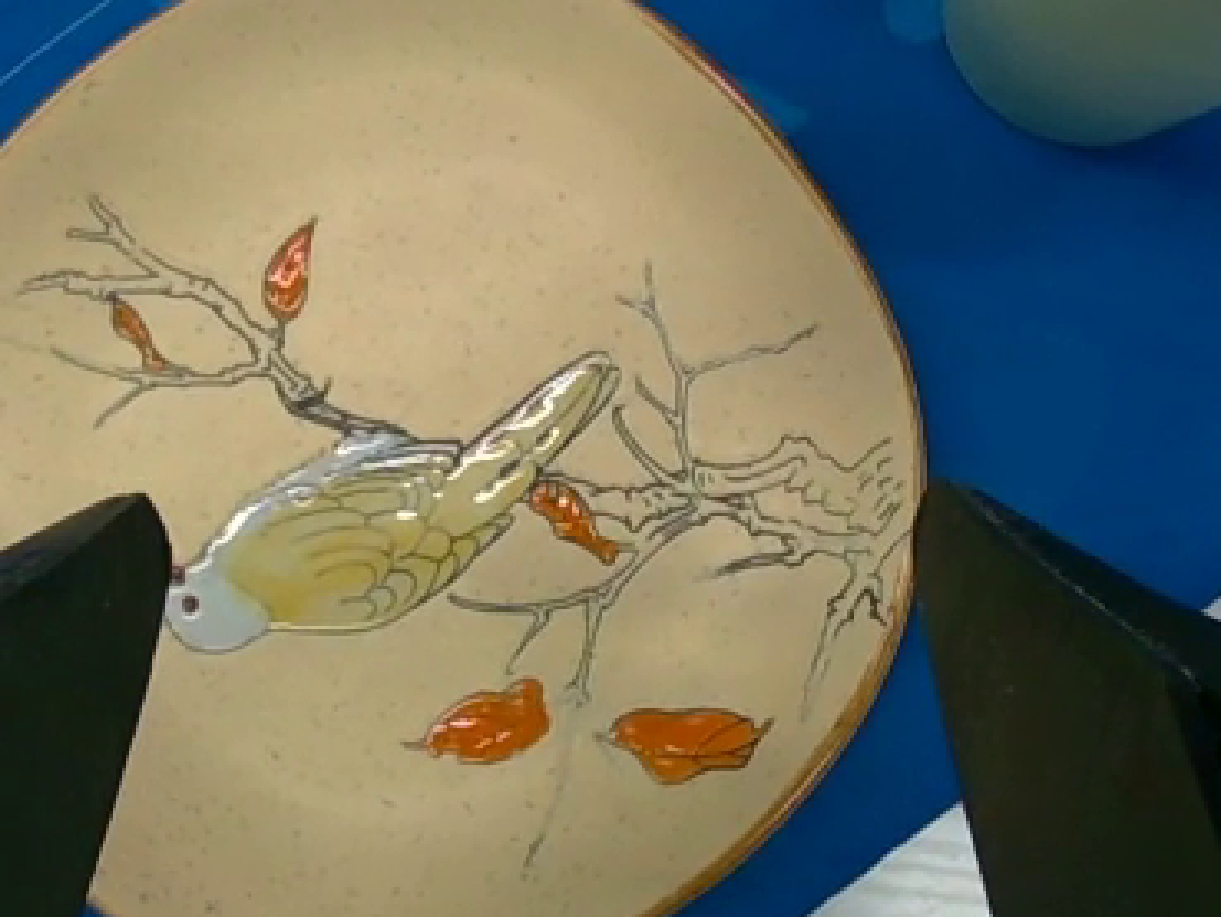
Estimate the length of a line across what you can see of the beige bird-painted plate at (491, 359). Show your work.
Actual size ≈ 19.6 cm
Edge pixels: (133, 37), (683, 903)
Apparent size = √((683 - 133)² + (903 - 37)²) = 1026 px
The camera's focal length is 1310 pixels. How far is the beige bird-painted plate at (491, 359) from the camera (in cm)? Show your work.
Distance = focal length × actual size / apparent size = 1310 × 19.6 / 1026 = 25.0 cm
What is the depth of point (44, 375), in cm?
26.8
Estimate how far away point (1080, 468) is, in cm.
25.9
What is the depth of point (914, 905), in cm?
25.7
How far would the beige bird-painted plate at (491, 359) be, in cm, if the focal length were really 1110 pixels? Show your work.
Distance = focal length × actual size / apparent size = 1110 × 19.6 / 1026 = 21.2 cm
